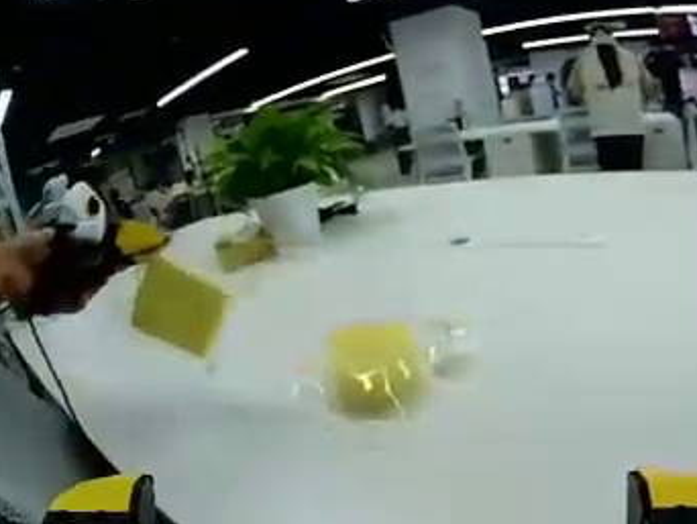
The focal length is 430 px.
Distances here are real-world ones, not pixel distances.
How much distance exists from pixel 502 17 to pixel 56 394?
20.623 ft

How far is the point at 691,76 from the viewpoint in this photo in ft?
7.20

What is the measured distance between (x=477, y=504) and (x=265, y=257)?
782 mm

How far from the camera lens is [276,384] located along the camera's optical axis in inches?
16.76

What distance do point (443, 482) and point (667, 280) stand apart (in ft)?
1.18

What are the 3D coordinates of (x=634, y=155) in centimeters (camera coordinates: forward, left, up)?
(225.7, -180.1, 71.6)

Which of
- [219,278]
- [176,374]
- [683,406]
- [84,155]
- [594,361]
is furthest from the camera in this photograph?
[84,155]

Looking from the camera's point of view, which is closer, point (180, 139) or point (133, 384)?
point (133, 384)

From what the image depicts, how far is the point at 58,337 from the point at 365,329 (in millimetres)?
843

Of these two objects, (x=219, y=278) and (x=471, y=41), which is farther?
(x=471, y=41)

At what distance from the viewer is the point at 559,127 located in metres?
2.78

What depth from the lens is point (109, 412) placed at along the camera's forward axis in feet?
1.47

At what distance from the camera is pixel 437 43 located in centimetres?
505.2

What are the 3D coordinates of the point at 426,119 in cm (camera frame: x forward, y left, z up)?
(536.3, -99.3, 187.8)

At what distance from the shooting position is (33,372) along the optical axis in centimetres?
67.2

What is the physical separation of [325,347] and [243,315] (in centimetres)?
22.0

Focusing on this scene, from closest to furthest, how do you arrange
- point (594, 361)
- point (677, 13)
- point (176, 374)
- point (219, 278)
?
point (594, 361)
point (176, 374)
point (219, 278)
point (677, 13)

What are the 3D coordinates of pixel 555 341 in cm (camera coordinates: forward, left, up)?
(36.1, -19.0, -7.2)

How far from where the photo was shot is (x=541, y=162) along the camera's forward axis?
295.4cm

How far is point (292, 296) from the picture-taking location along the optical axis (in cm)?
66.6

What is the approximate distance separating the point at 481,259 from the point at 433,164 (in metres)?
3.18

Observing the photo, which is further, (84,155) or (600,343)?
(84,155)

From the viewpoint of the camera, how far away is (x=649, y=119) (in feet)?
7.42
